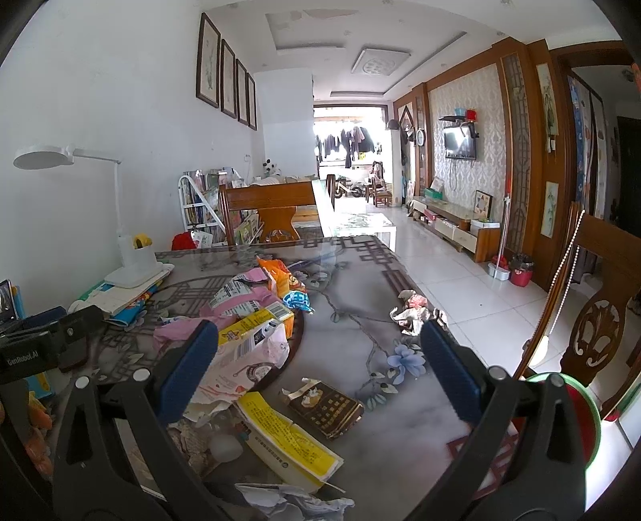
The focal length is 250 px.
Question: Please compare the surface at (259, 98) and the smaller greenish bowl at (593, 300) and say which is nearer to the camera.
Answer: I can't tell, because I don't see any smaller greenish bowl.

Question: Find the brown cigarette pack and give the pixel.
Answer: (326, 404)

